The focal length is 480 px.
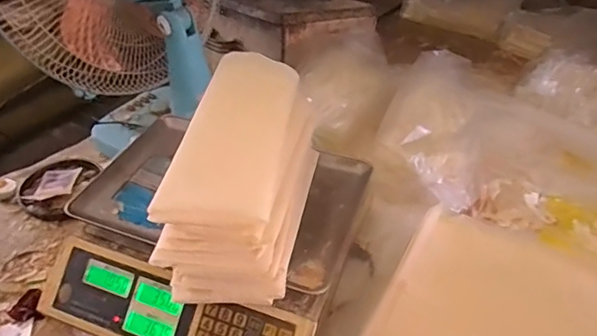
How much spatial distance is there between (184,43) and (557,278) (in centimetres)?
62.5

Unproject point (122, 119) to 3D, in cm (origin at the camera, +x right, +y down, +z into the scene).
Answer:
(-32.7, -9.1, 89.9)

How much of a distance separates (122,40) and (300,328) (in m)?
0.57

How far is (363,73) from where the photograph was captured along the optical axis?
896 mm

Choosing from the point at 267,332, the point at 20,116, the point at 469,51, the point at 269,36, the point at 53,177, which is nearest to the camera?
the point at 267,332

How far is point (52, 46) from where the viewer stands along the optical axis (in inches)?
29.34

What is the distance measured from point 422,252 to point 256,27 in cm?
59.2

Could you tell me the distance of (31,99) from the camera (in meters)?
1.66

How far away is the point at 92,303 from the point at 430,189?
46.7 centimetres

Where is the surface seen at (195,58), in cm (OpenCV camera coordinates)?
(-16.9, -17.9, 79.2)

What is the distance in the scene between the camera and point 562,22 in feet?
3.67

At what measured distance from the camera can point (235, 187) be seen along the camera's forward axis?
18.01 inches

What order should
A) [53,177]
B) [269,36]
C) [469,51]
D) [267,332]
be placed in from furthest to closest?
1. [469,51]
2. [269,36]
3. [53,177]
4. [267,332]

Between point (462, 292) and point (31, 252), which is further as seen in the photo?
point (31, 252)

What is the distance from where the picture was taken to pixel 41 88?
65.91 inches

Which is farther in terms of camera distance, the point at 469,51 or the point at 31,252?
the point at 469,51

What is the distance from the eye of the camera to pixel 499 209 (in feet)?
2.39

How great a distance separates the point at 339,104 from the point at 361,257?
10.54 inches

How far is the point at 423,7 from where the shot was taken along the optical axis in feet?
4.34

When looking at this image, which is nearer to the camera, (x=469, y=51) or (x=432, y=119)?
(x=432, y=119)

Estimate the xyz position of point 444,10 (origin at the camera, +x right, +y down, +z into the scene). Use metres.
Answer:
(0.396, -0.426, 1.310)

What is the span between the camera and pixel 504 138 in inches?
33.47

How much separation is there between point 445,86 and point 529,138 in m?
0.19
